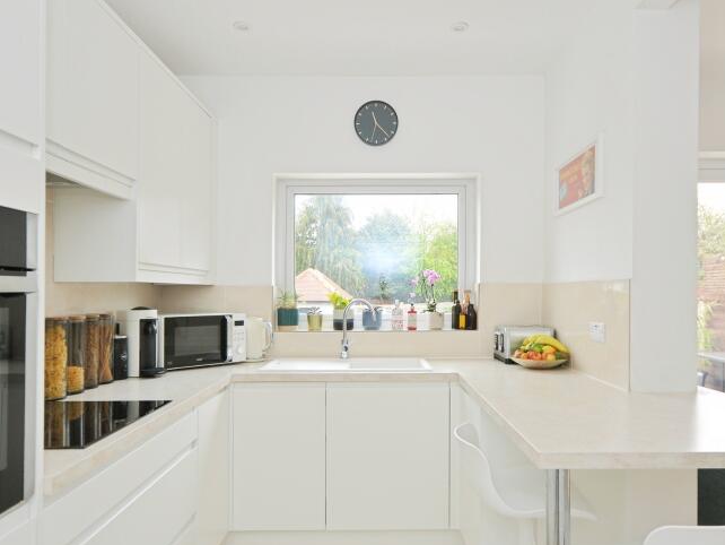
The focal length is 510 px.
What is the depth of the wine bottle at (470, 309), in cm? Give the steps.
Opposite edges: (467, 289), (472, 330)
True size ≈ 25.1 cm
Apparent size = √((472 - 467)² + (330 - 289)²) = 41 px
Distance = focal length × true size / apparent size = 510 × 25.1 / 41 = 312.2 cm
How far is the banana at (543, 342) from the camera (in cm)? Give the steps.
Opposite edges: (523, 339), (568, 348)
True size ≈ 23.3 cm
Apparent size = √((568 - 523)² + (348 - 339)²) = 46 px
Distance = focal length × true size / apparent size = 510 × 23.3 / 46 = 258.3 cm
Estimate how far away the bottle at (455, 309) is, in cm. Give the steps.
Opposite edges: (457, 289), (455, 329)
True size ≈ 24.3 cm
Apparent size = √((457 - 455)² + (329 - 289)²) = 40 px
Distance = focal length × true size / apparent size = 510 × 24.3 / 40 = 309.8 cm
